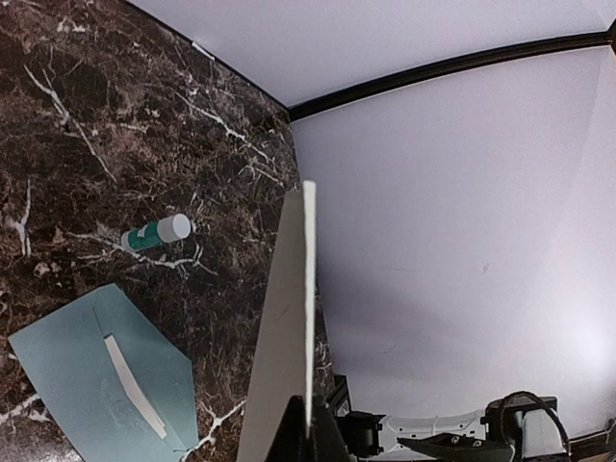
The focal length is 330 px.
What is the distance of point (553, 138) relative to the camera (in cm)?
60.5

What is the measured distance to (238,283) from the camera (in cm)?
49.8

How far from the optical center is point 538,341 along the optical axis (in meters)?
0.61

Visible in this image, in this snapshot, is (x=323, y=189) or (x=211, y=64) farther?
(x=323, y=189)

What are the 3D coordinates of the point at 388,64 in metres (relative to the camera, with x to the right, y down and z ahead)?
(0.216, -0.411, 0.717)

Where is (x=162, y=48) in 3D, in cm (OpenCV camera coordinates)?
(-21.0, -28.0, 42.0)

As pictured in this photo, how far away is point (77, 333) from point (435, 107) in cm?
83.6

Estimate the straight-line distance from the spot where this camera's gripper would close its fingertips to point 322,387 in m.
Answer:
0.66

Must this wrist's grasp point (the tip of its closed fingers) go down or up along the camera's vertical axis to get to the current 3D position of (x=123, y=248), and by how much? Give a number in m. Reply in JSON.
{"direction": "up", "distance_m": 0.036}

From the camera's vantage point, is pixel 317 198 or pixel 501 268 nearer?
pixel 501 268

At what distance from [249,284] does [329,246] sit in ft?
1.18

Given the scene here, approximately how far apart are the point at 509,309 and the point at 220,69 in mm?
804

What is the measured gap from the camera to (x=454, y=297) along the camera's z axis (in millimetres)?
706

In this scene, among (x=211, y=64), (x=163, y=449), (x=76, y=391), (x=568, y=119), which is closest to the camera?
(x=76, y=391)

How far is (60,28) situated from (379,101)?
2.408 ft

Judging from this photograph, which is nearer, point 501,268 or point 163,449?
point 163,449

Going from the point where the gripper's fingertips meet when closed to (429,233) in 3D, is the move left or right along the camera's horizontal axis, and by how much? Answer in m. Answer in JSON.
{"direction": "right", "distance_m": 0.303}

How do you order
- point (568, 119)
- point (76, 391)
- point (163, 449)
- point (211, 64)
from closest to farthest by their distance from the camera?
point (76, 391)
point (163, 449)
point (211, 64)
point (568, 119)

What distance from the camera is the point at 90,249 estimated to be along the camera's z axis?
283 millimetres

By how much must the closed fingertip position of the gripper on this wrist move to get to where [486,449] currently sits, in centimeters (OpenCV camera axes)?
(11.6, 8.3, 6.3)

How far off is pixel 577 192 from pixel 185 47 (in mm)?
873

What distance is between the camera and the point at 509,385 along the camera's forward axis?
0.63 meters

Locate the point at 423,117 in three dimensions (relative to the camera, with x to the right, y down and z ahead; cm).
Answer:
(30.8, -28.5, 75.0)

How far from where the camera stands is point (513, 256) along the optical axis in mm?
648

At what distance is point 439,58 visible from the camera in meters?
0.70

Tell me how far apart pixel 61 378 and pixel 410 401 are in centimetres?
77.3

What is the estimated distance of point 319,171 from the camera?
86.6 cm
